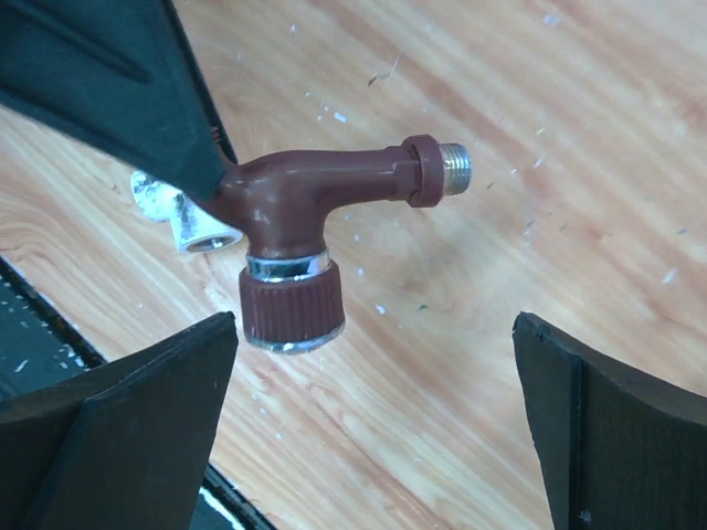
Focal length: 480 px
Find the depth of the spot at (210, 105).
17.0 cm
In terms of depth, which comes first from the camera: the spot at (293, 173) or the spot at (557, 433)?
the spot at (557, 433)
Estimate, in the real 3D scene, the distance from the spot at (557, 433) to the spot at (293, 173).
9.9 cm
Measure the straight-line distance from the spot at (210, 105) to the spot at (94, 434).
12.1 cm
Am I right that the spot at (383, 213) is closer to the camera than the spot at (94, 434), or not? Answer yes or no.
no
